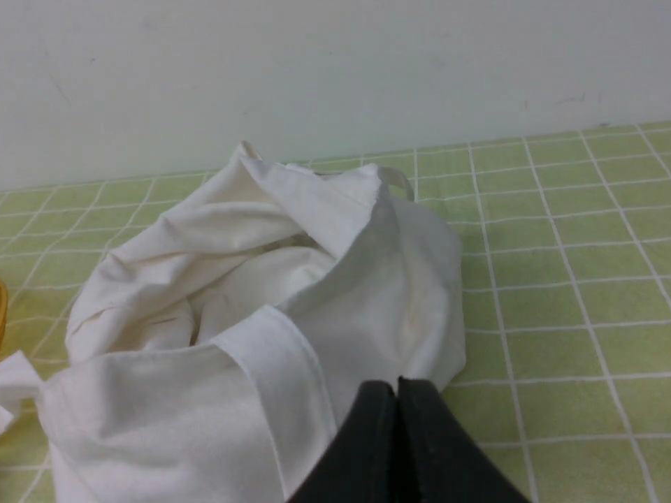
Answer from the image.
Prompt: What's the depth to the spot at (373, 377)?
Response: 0.259 m

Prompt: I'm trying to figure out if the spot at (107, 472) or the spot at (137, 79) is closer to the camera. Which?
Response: the spot at (107, 472)

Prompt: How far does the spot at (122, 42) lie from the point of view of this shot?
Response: 0.551 m

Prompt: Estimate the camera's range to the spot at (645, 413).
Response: 0.290 m

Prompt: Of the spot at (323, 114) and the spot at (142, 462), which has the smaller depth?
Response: the spot at (142, 462)

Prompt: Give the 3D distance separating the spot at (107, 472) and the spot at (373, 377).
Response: 0.104 m

